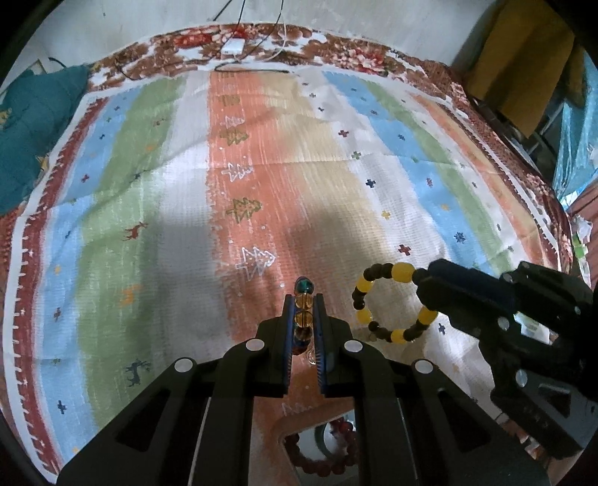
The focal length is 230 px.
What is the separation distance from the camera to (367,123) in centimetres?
39.9

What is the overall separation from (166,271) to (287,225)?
144 mm

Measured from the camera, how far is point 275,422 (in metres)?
0.163

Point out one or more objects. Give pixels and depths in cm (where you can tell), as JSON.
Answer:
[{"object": "yellow-and-black bracelet", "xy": [389, 303]}, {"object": "striped cloth", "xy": [157, 209], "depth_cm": 23.7}]

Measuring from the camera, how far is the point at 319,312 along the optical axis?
101mm

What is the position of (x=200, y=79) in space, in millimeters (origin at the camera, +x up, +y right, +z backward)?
(391, -240, -391)

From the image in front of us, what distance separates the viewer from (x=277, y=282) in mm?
229

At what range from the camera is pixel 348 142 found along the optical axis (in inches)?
14.15

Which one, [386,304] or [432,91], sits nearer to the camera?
[386,304]

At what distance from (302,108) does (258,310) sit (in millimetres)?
392

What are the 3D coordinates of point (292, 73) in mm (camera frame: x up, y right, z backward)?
(459, -28, -481)

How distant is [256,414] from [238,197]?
238 mm

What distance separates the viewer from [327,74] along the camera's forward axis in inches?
20.41

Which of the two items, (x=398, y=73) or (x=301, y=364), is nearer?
(x=301, y=364)

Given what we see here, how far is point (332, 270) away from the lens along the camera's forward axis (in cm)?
24.8

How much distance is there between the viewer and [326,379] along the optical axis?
66 millimetres

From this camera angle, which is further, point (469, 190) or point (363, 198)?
point (469, 190)

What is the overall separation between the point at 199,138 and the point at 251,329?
0.950ft
